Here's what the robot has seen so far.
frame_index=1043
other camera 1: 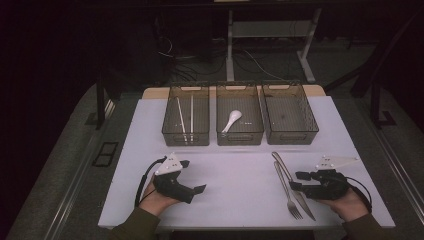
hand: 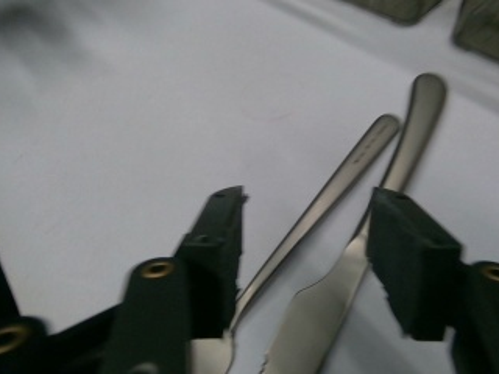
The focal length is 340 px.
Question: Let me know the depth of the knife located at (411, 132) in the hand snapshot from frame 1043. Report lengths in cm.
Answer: about 16.0 centimetres

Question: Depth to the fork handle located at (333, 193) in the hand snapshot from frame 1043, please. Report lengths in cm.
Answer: about 15.8 centimetres

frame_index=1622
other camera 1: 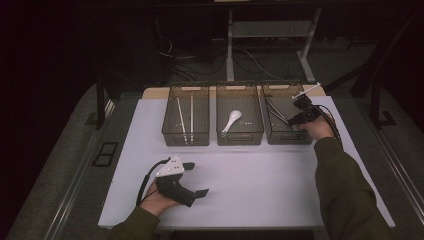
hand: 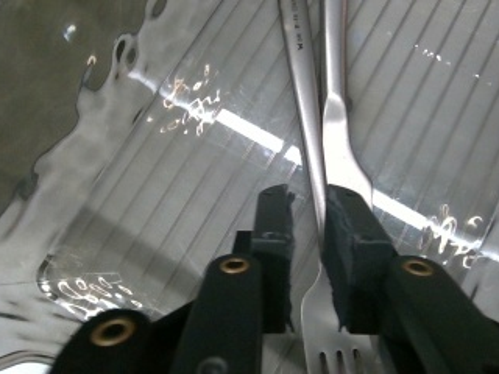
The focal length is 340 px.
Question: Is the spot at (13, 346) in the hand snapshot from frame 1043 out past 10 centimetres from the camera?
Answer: no

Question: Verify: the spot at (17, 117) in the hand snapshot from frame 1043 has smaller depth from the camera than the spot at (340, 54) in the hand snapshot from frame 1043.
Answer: no

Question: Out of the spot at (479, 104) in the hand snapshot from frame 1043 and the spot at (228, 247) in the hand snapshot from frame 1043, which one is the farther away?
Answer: the spot at (479, 104) in the hand snapshot from frame 1043

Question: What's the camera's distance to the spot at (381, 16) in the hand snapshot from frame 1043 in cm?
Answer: about 21.6 centimetres

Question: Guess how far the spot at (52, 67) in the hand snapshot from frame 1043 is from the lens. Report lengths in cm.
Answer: about 27.7 centimetres

